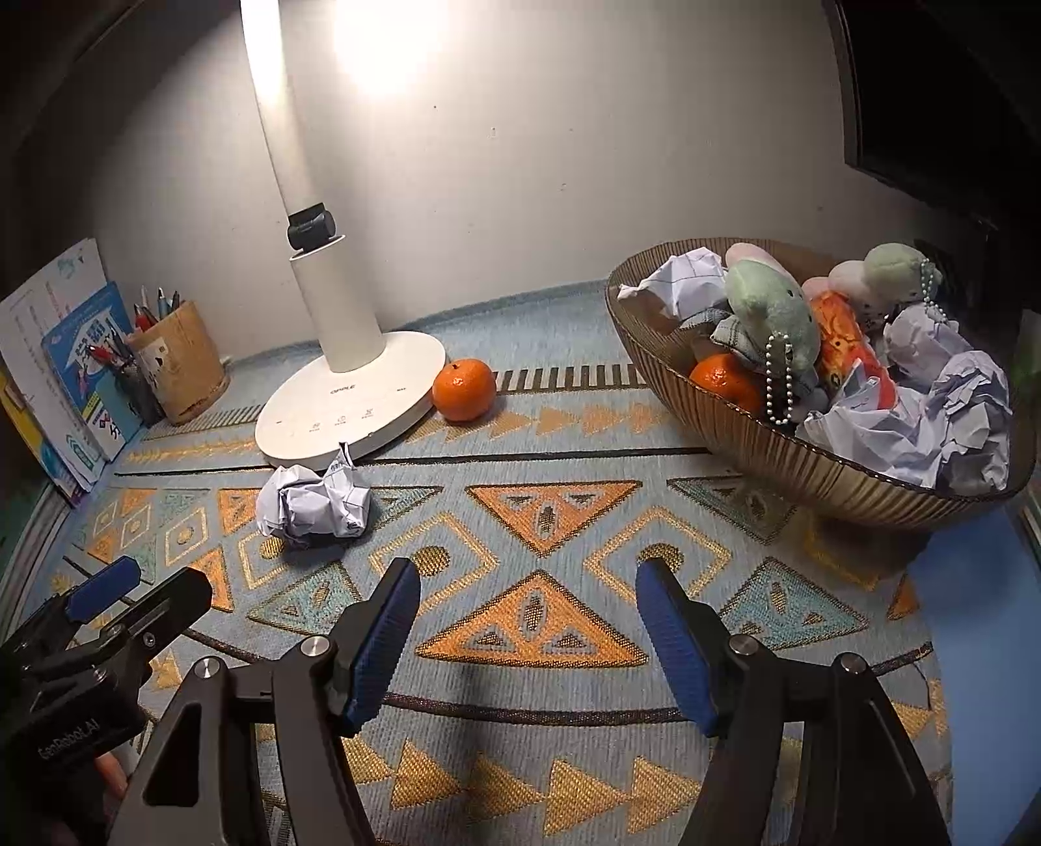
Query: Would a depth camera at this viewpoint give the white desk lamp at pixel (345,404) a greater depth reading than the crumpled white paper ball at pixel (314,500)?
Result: Yes
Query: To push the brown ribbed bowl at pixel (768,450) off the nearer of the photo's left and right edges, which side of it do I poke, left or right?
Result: Left
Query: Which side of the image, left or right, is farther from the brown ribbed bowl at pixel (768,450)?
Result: Left
